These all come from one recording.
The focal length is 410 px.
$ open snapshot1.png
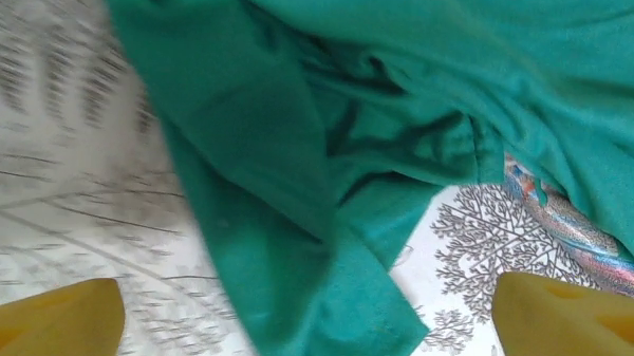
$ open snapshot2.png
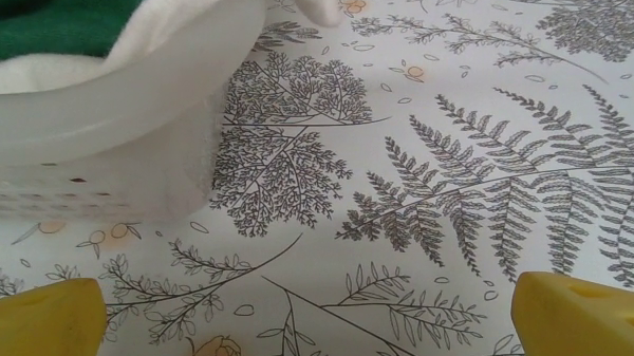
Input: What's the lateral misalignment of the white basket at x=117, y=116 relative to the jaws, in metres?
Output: left 0.032
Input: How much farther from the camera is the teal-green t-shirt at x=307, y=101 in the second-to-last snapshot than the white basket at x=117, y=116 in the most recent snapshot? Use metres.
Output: 0.072
